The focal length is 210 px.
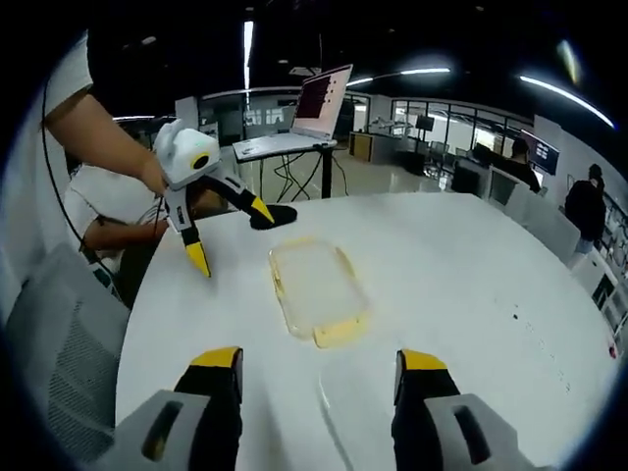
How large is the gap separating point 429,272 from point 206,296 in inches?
13.92

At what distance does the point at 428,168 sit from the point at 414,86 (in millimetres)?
2539

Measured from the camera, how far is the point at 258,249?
35.7 cm

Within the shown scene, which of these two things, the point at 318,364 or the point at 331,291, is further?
the point at 331,291

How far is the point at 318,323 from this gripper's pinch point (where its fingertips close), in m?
0.11

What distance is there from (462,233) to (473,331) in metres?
0.31

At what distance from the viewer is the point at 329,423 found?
14.0 cm

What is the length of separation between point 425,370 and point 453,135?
18.696ft

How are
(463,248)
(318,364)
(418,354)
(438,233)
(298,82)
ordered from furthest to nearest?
(298,82) > (438,233) > (463,248) > (318,364) > (418,354)

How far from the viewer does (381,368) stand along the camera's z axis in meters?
0.19

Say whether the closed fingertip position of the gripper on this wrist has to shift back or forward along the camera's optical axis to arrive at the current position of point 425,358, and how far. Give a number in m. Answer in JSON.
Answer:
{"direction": "back", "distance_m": 0.040}

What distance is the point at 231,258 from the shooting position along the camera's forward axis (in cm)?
33.4

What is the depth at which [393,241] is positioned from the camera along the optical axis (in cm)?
38.4

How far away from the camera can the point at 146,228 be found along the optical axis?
567mm

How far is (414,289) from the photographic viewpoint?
0.28 m

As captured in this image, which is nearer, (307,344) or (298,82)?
(307,344)

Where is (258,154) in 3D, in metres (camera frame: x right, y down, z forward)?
(-0.136, -0.233, 0.450)

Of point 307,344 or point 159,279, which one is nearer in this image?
point 307,344

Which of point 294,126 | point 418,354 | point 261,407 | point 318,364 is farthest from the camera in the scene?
point 294,126

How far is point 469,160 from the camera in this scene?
282.4 cm

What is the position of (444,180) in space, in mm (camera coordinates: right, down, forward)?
(2818, -1548, 3690)

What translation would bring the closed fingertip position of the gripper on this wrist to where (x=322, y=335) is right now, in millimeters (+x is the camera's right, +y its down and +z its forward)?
(-3, 39, 90)

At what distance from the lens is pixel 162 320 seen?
0.22 meters

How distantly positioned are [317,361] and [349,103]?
6218mm

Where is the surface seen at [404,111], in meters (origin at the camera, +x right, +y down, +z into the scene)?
(2.607, -4.051, 4.582)

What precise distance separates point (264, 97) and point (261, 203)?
575.2cm

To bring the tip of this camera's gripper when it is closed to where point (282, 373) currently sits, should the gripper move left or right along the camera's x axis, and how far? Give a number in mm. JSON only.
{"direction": "left", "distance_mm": 45}
